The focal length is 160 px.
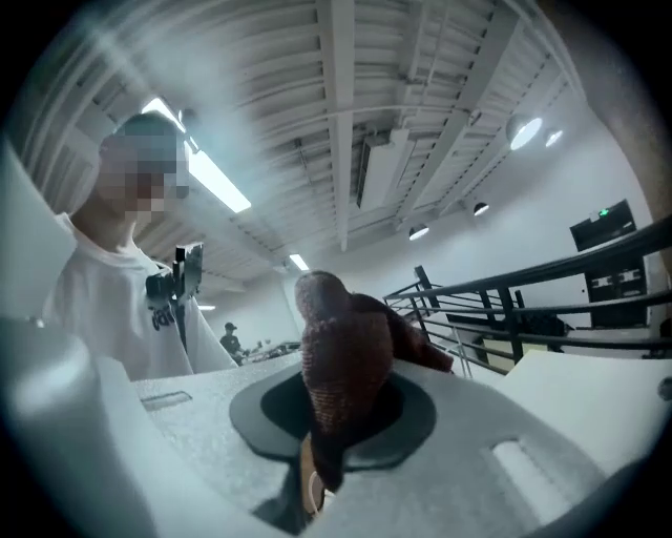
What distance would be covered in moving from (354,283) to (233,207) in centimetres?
394.7

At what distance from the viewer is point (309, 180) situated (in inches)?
82.92

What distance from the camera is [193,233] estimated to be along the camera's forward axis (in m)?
1.991

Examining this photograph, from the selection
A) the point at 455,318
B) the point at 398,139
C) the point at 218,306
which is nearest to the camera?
the point at 398,139

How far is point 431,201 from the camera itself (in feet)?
14.371

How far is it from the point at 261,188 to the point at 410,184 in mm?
3042

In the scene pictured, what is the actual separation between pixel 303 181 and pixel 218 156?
1.172m

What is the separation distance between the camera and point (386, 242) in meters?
4.936

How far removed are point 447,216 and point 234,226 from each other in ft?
21.102

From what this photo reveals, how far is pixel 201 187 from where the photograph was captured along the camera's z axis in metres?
1.385

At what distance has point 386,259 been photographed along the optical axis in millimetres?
4868

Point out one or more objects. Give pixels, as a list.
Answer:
- brown cloth (341, 348)

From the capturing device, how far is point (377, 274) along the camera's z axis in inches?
189.60

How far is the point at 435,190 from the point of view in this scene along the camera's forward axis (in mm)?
3818

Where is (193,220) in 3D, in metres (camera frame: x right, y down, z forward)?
(-1.633, -0.586, 1.387)

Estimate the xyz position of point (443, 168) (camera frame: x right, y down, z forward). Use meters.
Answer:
(2.412, -2.357, 2.856)

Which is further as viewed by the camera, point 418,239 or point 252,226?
point 418,239

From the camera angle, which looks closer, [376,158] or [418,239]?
[376,158]
